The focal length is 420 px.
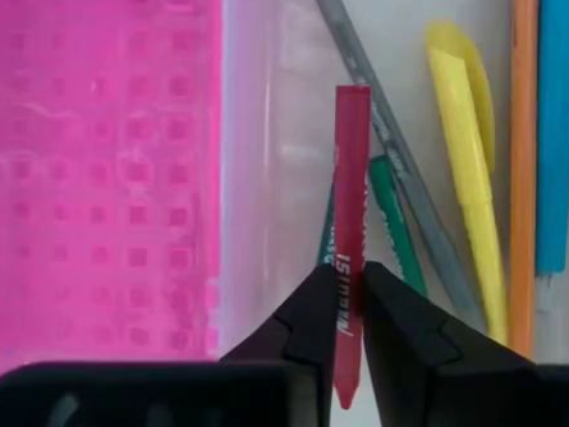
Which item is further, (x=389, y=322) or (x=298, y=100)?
(x=298, y=100)

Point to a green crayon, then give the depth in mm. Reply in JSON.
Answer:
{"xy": [394, 228], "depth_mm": 145}

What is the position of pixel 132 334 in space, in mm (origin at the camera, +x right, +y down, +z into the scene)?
(-62, 50, 175)

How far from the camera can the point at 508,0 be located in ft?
0.448

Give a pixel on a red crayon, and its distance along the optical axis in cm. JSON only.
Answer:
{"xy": [348, 234], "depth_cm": 9.5}

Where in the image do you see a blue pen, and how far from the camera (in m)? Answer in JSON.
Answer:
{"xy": [558, 119], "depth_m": 0.129}

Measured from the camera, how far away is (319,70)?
0.150 metres

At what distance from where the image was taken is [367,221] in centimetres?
15.0

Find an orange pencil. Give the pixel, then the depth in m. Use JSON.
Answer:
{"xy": [523, 157], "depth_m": 0.133}

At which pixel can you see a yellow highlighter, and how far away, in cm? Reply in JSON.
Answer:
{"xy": [468, 221], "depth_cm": 13.9}

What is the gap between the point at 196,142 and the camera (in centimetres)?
16.2

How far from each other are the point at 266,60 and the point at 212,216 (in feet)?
0.203

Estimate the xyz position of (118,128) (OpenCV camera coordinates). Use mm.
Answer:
(-65, -33, 167)

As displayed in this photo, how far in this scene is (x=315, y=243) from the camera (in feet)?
0.515

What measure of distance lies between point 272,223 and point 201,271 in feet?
0.116

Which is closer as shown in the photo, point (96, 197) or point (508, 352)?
point (508, 352)

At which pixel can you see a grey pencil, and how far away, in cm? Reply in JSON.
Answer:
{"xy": [394, 145], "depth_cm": 14.5}

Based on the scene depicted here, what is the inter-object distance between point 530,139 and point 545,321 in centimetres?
6.7

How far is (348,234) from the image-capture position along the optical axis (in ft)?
0.310

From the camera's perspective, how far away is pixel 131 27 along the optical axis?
0.533 feet

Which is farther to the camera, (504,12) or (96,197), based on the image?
(96,197)

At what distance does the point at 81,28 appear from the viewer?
0.166m

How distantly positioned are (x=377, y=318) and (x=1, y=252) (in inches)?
6.60
